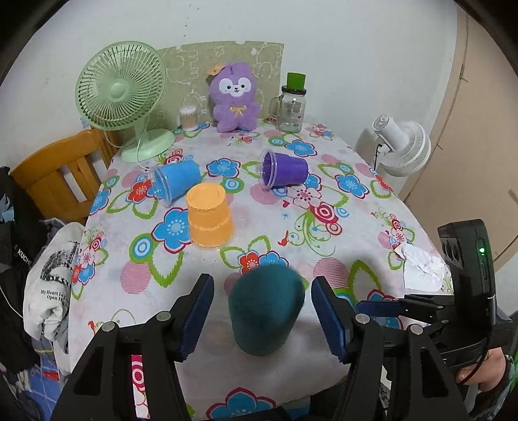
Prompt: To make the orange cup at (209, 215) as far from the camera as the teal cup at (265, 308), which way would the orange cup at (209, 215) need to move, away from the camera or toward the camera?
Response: toward the camera

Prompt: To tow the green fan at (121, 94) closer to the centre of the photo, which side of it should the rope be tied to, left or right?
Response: right

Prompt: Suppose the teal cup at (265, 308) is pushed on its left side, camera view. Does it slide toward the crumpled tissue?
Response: yes

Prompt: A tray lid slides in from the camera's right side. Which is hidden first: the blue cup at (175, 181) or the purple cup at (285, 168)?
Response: the purple cup

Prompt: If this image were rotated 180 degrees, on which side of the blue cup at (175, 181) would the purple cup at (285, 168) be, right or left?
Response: left

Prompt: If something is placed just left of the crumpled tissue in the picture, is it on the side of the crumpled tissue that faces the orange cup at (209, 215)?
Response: yes

